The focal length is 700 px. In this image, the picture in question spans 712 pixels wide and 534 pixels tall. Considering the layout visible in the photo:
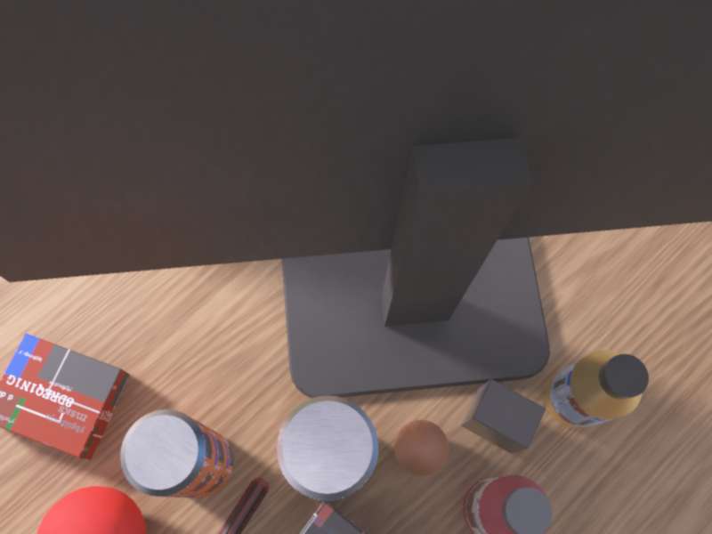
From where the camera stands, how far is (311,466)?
0.447 metres

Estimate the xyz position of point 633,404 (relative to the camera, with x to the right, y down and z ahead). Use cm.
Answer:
(19.8, 9.8, 50.1)

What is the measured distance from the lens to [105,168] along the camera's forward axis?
0.338 metres

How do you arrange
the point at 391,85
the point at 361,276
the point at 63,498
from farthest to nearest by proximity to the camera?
1. the point at 361,276
2. the point at 63,498
3. the point at 391,85

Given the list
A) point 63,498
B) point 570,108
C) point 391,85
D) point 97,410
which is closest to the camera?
point 391,85

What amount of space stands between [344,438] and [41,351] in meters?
0.271

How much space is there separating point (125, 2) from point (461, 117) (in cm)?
15.7

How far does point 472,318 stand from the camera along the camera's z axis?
597mm

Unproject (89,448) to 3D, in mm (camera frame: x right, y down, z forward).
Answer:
(-209, 142, 549)

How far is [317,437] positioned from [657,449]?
301 mm

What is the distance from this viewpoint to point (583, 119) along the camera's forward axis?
1.115ft

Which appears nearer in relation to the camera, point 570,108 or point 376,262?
point 570,108

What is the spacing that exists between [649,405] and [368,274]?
0.260 m

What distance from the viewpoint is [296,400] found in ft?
1.906

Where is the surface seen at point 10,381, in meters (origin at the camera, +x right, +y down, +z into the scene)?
(-0.273, 0.090, 0.553)

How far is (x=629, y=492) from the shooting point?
564 mm

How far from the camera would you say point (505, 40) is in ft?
0.896

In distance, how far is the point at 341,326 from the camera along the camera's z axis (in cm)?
59.2

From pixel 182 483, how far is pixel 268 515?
0.462 feet

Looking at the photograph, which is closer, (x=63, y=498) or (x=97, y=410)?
(x=63, y=498)

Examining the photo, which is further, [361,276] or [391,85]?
[361,276]

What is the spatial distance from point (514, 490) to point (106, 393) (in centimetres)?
31.8

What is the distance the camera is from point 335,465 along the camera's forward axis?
44.8cm
